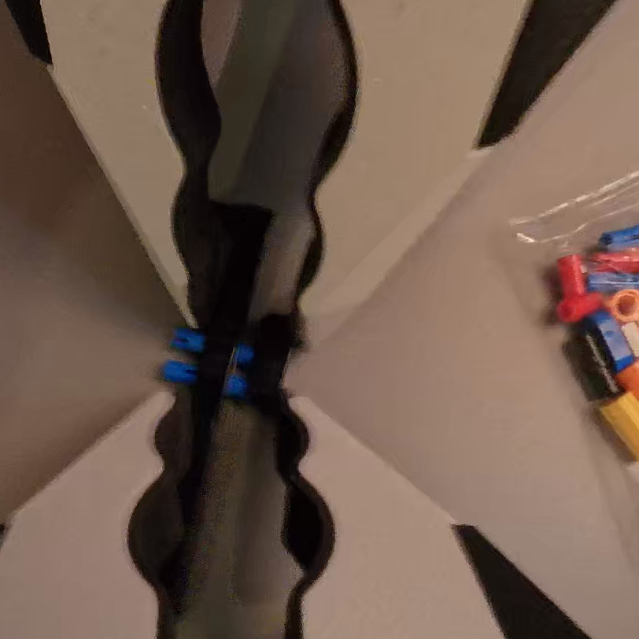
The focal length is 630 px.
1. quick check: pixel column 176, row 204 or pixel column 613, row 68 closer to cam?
pixel column 176, row 204
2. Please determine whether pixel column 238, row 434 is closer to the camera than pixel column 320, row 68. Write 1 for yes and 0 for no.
1
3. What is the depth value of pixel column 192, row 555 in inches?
5.6
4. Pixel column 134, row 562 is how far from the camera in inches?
3.2
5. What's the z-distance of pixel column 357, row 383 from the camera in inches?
6.2
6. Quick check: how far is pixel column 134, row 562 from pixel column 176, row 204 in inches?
2.6
